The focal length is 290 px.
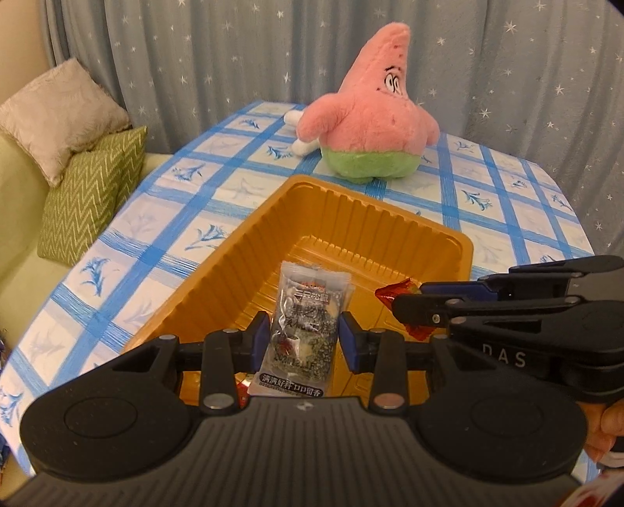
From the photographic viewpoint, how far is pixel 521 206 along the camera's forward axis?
41.2 cm

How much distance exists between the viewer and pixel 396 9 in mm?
494

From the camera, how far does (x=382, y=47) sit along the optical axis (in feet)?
1.064

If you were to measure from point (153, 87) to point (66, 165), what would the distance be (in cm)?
40.6

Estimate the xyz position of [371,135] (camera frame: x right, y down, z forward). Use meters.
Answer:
(0.086, -0.142, 0.345)

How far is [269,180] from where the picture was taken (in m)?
0.430

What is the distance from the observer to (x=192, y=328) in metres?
0.223

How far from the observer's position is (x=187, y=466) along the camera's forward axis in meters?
0.039

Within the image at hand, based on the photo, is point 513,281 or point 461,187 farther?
point 461,187

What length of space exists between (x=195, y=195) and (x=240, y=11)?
0.551m

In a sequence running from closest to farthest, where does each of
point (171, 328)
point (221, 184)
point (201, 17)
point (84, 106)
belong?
point (171, 328)
point (221, 184)
point (201, 17)
point (84, 106)

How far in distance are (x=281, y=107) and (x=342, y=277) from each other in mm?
624

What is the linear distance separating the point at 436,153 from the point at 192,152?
0.476m

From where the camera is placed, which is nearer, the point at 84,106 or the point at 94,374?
the point at 94,374

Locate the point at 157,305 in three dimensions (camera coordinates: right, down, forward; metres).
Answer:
(-0.156, 0.062, 0.277)

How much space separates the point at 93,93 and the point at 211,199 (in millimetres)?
905

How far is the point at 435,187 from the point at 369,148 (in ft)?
0.502

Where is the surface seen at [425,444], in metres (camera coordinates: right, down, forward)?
(0.024, 0.040, 0.045)

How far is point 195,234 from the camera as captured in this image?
350mm

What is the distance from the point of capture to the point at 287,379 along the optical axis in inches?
5.47

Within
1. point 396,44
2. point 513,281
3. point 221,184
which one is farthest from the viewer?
point 221,184

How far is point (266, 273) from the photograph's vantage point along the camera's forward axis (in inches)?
11.87

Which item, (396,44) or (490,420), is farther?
(396,44)
